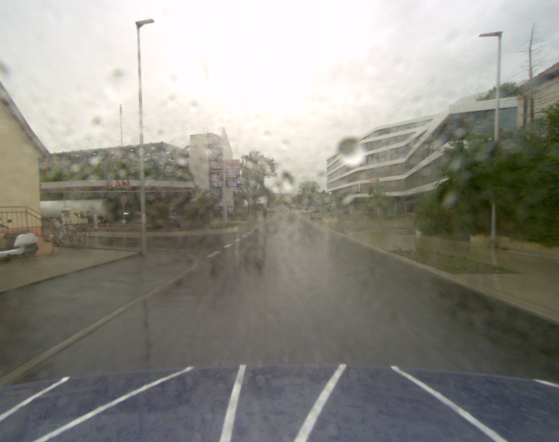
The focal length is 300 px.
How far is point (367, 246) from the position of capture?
13.8m

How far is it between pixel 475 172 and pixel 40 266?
15364 millimetres

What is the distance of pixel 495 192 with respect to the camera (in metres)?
11.0

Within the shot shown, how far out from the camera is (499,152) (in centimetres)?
1189

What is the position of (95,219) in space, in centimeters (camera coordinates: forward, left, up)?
(2761, 1872, 13)

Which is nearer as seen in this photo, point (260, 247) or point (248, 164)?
point (260, 247)

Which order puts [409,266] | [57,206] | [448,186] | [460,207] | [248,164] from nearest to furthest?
[409,266] → [460,207] → [448,186] → [57,206] → [248,164]

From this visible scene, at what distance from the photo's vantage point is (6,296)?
4.83 metres

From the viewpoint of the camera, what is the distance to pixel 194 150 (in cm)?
6879

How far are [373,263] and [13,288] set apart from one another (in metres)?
9.35

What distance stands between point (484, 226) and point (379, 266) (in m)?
6.54

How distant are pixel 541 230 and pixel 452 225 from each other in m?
8.30

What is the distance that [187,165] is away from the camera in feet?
206

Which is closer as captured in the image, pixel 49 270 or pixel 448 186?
pixel 49 270

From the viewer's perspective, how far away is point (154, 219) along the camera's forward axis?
82.9 feet

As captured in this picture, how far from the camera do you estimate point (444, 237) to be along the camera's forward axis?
710 inches

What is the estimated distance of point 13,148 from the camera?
28.4ft

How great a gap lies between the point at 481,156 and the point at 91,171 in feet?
195

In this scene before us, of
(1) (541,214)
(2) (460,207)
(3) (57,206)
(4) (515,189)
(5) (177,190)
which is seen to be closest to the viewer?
(1) (541,214)

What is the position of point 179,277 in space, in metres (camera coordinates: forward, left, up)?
(7.65, 2.73, -1.50)

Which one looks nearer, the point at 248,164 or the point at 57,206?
the point at 57,206

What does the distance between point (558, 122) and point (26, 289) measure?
14465 millimetres

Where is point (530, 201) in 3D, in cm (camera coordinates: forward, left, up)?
(1008, -751, 60)
